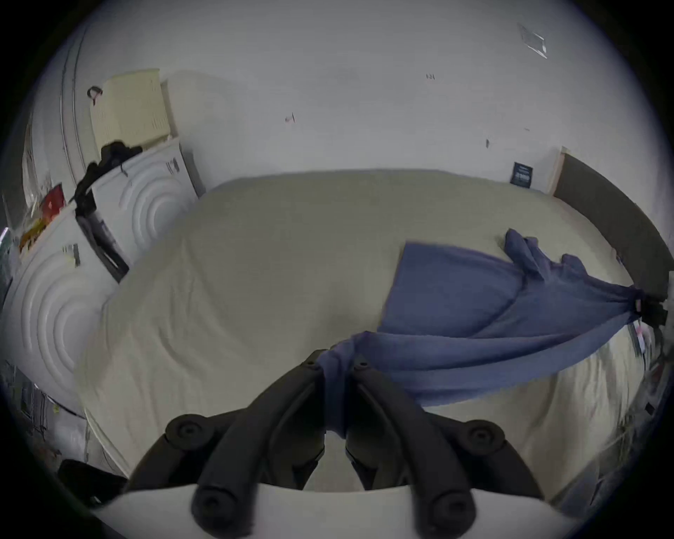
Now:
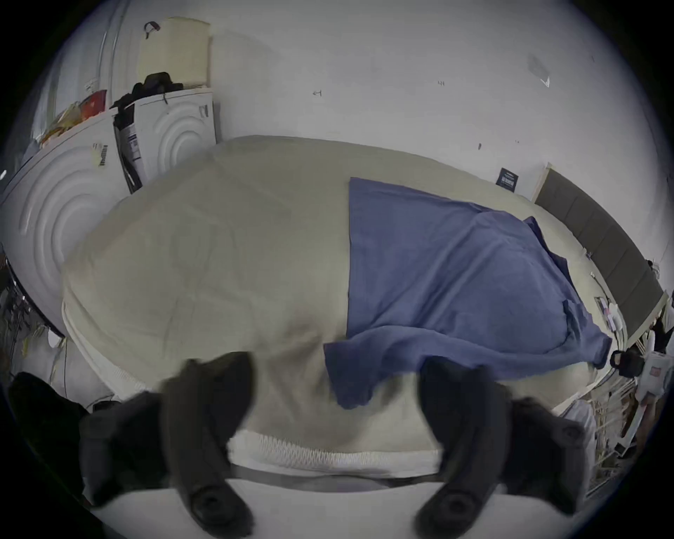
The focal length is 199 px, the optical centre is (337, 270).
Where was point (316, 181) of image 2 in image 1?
[286, 280]
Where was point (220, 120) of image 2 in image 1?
[196, 167]
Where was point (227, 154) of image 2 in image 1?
[198, 225]
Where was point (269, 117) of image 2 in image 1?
[244, 156]
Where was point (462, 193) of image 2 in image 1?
[481, 232]
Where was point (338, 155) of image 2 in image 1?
[320, 205]
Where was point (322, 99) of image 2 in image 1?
[296, 124]
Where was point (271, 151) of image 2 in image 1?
[243, 213]
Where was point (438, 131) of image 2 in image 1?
[436, 134]
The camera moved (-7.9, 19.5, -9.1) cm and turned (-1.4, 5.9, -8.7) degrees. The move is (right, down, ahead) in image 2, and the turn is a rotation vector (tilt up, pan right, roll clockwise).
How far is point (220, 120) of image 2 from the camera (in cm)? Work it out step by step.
Same point in image 1: (196, 167)
Lens distortion: too large to triangulate
Depth: about 87.9 cm
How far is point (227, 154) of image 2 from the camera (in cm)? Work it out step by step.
Same point in image 1: (198, 225)
Lens distortion: too large to triangulate
Depth: about 58.9 cm
